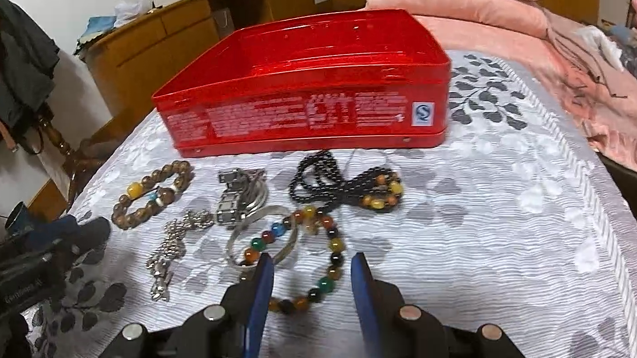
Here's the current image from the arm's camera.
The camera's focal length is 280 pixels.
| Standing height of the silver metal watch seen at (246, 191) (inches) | 1.0 |
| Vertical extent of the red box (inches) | 2.6 |
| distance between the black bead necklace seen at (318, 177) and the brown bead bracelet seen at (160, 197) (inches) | 5.1 |
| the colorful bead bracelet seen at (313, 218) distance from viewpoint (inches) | 6.5 |
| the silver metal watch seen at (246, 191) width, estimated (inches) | 1.2 |
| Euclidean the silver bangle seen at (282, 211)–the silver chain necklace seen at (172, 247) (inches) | 3.2 |
